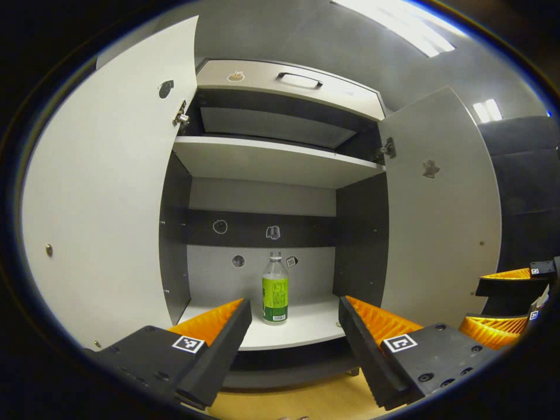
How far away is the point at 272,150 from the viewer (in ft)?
1.178

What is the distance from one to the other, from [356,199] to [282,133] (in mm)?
341

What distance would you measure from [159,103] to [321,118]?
1.340 feet

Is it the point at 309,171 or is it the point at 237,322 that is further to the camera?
the point at 309,171

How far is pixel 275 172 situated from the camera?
1.655 feet

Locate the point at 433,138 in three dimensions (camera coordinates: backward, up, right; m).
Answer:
(-0.247, 0.164, 0.295)

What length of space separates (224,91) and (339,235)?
1.955ft

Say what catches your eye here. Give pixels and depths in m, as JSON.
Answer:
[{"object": "bottle", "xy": [275, 289], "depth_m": 0.386}, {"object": "cabinet", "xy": [272, 160], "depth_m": 0.412}]

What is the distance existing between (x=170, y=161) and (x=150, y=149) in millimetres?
136

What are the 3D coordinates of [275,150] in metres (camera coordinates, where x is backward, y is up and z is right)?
(-0.358, 0.135, -0.010)

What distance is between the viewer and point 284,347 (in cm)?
29.7

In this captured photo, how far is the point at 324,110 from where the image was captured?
1.348 ft

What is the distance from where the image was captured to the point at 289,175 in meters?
0.522

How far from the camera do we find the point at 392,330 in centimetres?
7.6

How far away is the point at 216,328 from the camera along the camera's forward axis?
0.097m

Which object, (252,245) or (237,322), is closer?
(237,322)

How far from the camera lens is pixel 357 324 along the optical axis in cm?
9.3

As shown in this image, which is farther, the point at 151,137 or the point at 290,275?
the point at 290,275
